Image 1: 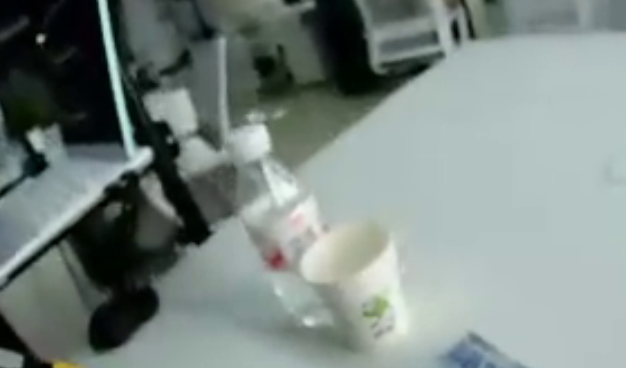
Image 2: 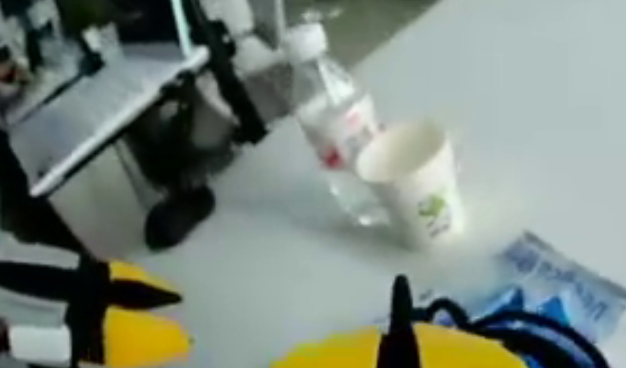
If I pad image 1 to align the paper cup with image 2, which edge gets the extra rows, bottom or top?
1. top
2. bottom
2. bottom
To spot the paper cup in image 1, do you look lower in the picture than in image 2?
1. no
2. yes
2. yes
